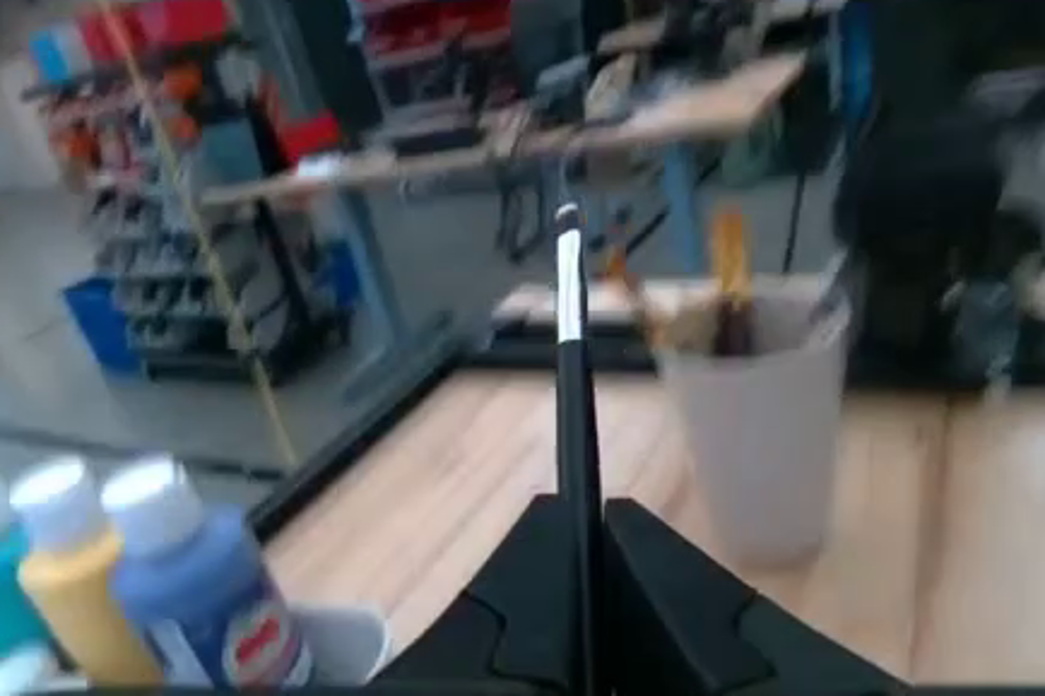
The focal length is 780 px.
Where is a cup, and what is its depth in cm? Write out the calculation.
Position in the image: (759, 400)
Edges: (681, 420), (837, 434)
Size in pixels = √((837 - 681)² + (434 - 420)²) = 157 px
Real size ≈ 7.2 cm
Distance from the camera = focal length × real size / size in pixels = 780 × 7.2 / 157 = 35.8 cm
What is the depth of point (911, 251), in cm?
46.9
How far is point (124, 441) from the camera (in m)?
2.888
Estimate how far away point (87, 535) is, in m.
0.283
